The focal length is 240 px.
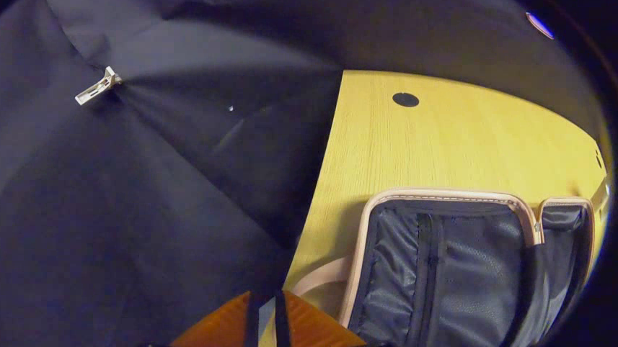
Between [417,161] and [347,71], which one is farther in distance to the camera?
[347,71]

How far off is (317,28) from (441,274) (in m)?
0.497

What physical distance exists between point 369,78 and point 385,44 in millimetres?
101

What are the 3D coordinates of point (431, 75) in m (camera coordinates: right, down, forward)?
(0.294, -0.258, 0.440)

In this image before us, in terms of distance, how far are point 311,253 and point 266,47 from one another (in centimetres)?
44.5

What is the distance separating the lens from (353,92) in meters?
0.426

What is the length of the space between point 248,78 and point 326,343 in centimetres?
52.1

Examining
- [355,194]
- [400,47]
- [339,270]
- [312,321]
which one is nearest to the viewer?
[312,321]

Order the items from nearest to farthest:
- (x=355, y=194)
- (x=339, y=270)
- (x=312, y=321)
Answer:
(x=312, y=321) < (x=339, y=270) < (x=355, y=194)

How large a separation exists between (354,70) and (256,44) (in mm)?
226

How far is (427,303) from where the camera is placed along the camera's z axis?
0.549 ft

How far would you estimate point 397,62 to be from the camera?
43.5 centimetres

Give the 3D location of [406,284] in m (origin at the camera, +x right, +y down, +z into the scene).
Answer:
(0.096, 0.114, 0.182)

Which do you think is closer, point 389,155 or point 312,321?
point 312,321

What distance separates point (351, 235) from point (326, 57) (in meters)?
0.430

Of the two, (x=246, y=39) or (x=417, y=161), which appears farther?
(x=246, y=39)

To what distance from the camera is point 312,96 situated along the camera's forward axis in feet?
1.757

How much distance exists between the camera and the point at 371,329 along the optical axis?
15.5 centimetres

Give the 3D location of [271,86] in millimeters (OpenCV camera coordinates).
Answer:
(-78, -225, 493)

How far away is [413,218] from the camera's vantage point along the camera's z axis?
22.4cm

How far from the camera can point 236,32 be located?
1.223ft

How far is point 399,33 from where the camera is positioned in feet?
1.160

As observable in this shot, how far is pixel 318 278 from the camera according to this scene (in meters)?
0.216
